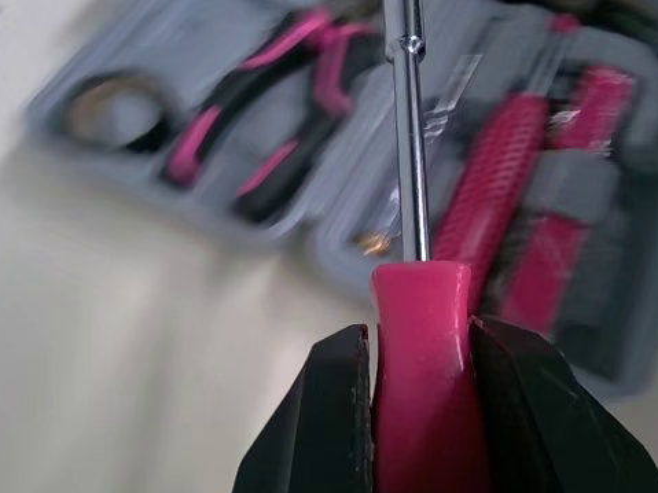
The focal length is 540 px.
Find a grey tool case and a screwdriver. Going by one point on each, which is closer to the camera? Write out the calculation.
Grey tool case: at (195, 17), depth: about 23.1 cm
Screwdriver: at (507, 147), depth: about 20.0 cm
Comparison: 20.0 < 23.1
Closer to the camera: screwdriver
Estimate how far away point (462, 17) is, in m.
0.232
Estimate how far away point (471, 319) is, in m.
0.095
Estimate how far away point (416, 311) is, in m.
0.089
